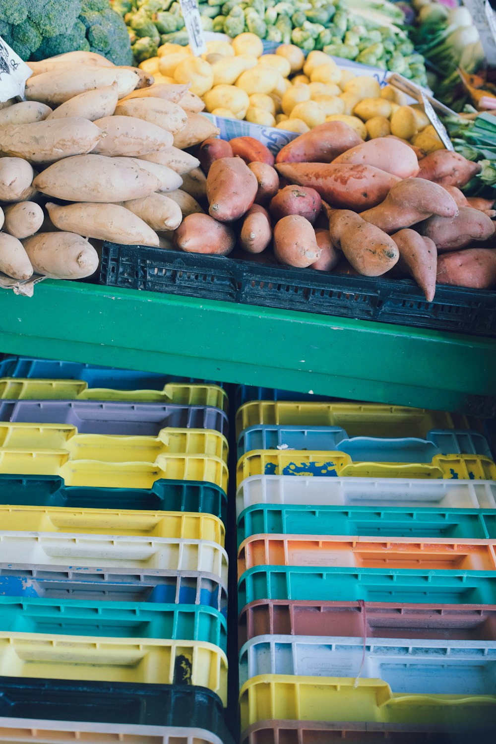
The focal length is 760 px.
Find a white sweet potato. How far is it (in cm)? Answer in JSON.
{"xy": [96, 180], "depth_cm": 96.1}
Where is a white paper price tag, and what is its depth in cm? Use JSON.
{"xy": [436, 121], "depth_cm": 128.1}
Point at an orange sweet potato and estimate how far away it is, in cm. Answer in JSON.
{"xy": [341, 183], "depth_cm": 108.5}
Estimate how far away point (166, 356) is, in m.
1.08
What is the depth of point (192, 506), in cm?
95.1
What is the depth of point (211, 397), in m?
1.12
